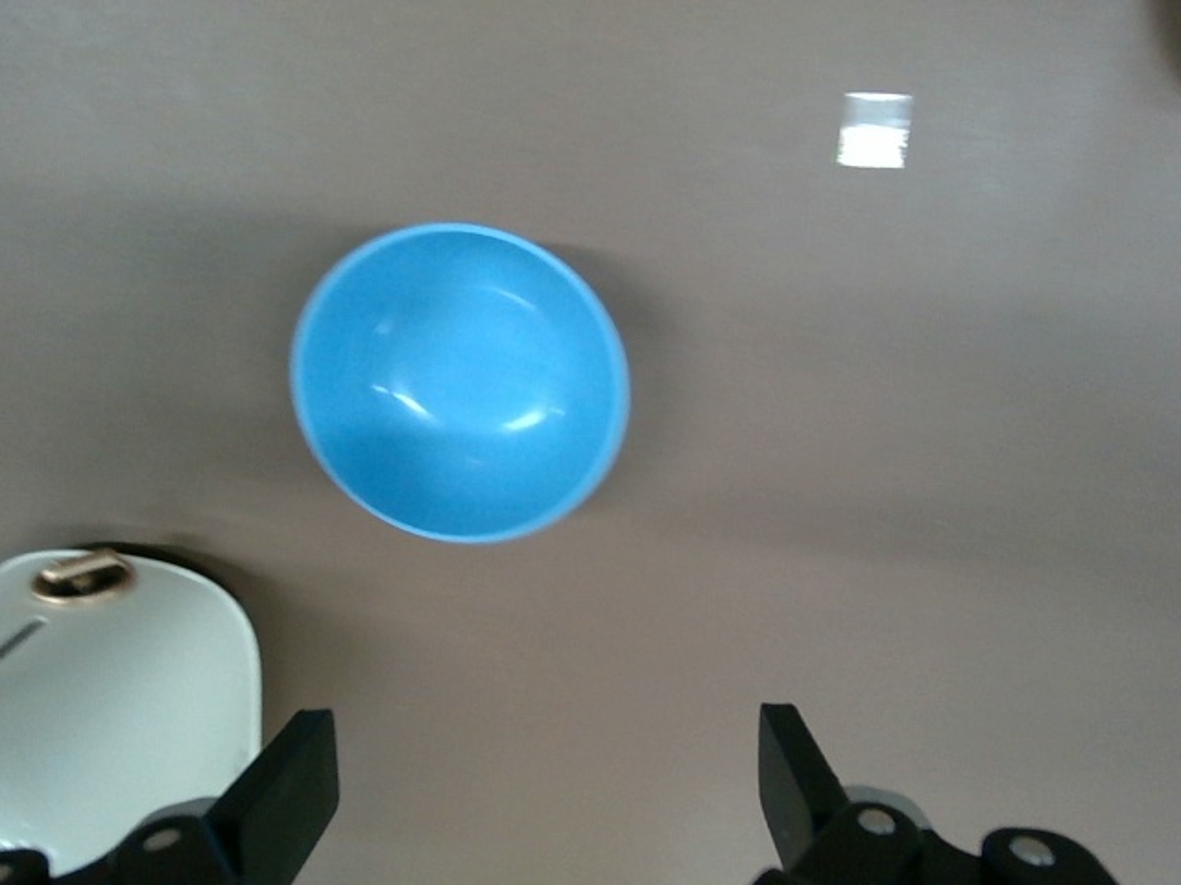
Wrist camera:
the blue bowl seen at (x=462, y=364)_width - 5.3 inches
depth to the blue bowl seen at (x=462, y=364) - 13.1 inches
